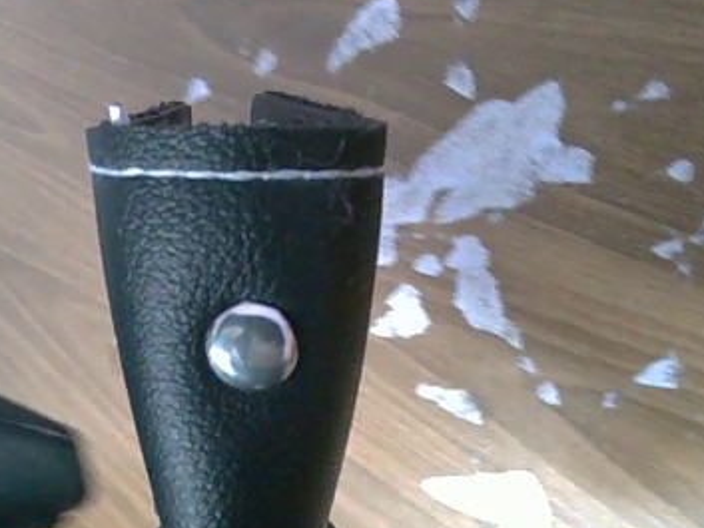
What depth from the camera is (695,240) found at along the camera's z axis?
16.9 cm

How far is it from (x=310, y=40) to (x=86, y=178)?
0.417ft

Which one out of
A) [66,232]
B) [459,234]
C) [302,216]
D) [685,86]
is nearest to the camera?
[302,216]

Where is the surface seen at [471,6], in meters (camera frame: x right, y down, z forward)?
(0.029, -0.064, 0.203)

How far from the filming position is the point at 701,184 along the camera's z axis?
169mm

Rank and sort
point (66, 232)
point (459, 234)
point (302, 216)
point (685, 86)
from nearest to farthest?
point (302, 216)
point (685, 86)
point (459, 234)
point (66, 232)

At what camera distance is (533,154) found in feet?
0.627

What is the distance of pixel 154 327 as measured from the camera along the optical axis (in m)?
0.059

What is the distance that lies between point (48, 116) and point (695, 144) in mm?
264

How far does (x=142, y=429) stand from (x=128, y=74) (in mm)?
258

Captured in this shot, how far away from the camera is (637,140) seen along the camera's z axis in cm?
17.7

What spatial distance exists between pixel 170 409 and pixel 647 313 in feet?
0.446

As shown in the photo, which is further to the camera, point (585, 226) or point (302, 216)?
point (585, 226)

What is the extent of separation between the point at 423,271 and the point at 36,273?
8.07 inches

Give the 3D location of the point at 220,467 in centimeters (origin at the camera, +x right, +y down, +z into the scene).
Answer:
(-1.1, 1.6, 6.2)

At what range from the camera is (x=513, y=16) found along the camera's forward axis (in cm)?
19.6

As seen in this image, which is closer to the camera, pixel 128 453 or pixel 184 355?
pixel 184 355

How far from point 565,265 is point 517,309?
0.050 ft

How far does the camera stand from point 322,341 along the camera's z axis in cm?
6.1

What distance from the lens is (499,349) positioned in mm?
194

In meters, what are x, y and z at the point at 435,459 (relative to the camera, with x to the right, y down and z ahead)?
(0.021, 0.051, 0.204)

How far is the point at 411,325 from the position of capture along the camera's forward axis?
0.210 meters
